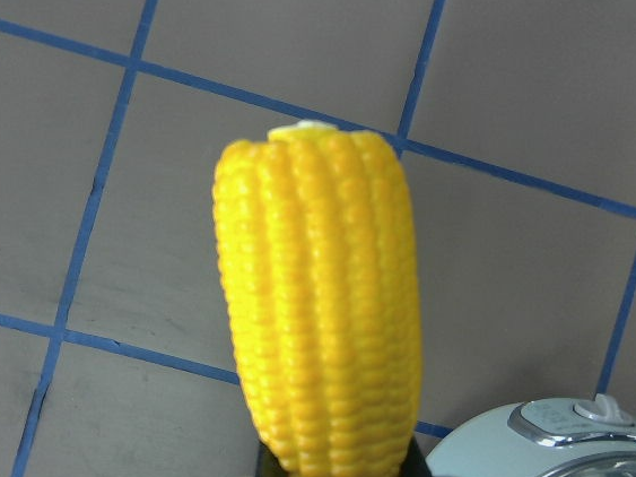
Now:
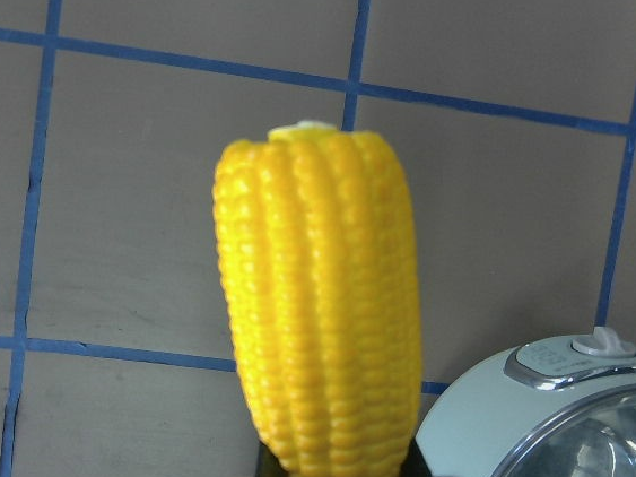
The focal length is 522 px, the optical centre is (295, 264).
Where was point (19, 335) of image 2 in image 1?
[59, 325]
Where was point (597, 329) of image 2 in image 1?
[599, 396]
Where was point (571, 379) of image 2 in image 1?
[570, 438]
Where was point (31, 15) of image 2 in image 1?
[119, 37]
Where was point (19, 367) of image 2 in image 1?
[54, 356]
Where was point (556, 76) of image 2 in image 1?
[585, 158]
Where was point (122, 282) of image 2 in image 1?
[162, 289]
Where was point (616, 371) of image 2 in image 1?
[611, 437]
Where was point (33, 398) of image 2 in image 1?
[62, 386]
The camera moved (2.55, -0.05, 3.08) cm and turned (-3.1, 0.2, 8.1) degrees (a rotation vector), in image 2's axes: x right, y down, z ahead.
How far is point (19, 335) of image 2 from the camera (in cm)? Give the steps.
In image 1: (59, 325)
Lens distortion: small
With the camera's turn undone = (59, 325) rotated by (3.1, -0.2, -8.1) degrees = (67, 329)
Disparity in x = 67 - 19 = 48 px
Pixels from centre = 67 - 295 = -228 px
Depth = (focal length * move right - pixels from centre * move ahead) / disparity = (522 * 2.55 - (-228) * 3.08) / 48 = (1331.1 - (-702.24)) / 48 = 2033.34 / 48 = 42.4 cm
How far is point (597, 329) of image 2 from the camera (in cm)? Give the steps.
In image 1: (599, 396)
Lens distortion: small
With the camera's turn undone = (599, 396) rotated by (3.1, -0.2, -8.1) degrees = (607, 323)
Disparity in x = 607 - 597 = 10 px
Pixels from centre = 607 - 295 = 312 px
Depth = (focal length * move right - pixels from centre * move ahead) / disparity = (522 * 2.55 - 312 * 3.08) / 10 = (1331.1 - 960.96) / 10 = 370.14 / 10 = 37.0 cm
